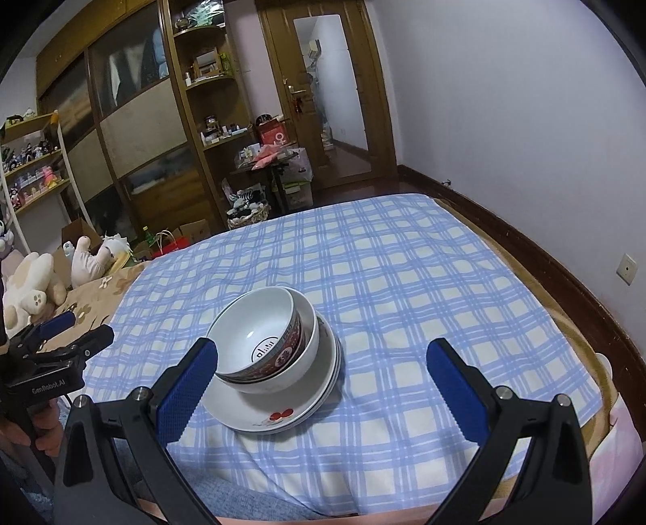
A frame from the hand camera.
Input: What's the distance from my viewpoint to the top bowl located at x=254, y=327?
(1) 17.6 centimetres (2) 75.2 centimetres (3) 46.4 centimetres (4) 28.6 centimetres
Output: 4
Input: Which is farther out, the cloth located at x=403, y=282 or the larger bowl located at x=302, y=363?
(1) the larger bowl (2) the cloth
Output: 2
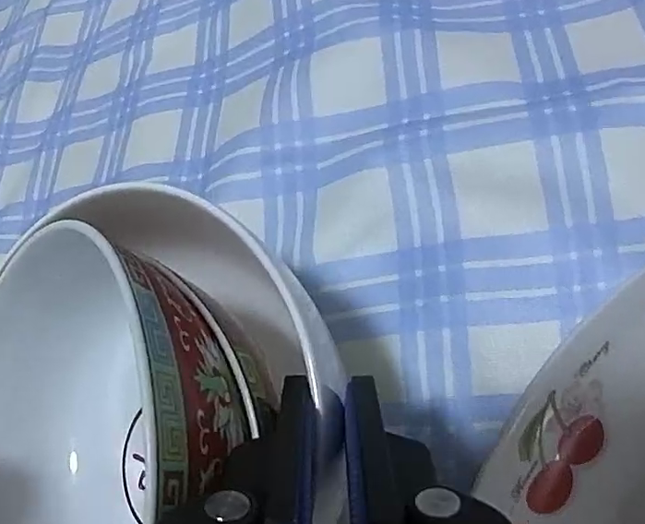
Input: What's the distance from my viewpoint to the surface at x=495, y=351?
(1) 26.4 centimetres (2) 16.4 centimetres
Output: 2
Input: Which is farther out, the surface at x=559, y=451 or the surface at x=5, y=462?
(1) the surface at x=5, y=462 (2) the surface at x=559, y=451
Output: 1
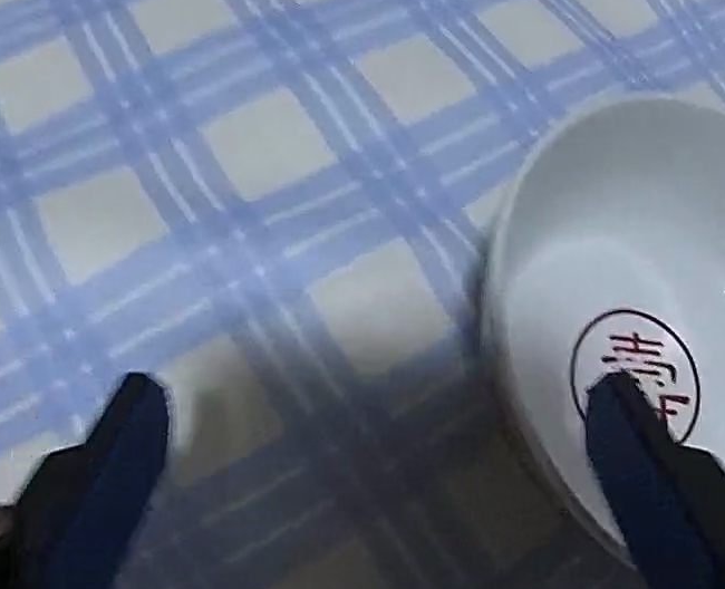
Input: What's the distance from my viewpoint to the checked desk located at x=56, y=146?
(1) 27.0 centimetres (2) 17.6 centimetres
Output: 2
Input: Which is farther out, the white bowl located at x=692, y=302 or the surface at x=577, y=81?
(1) the white bowl located at x=692, y=302 (2) the surface at x=577, y=81
Output: 2
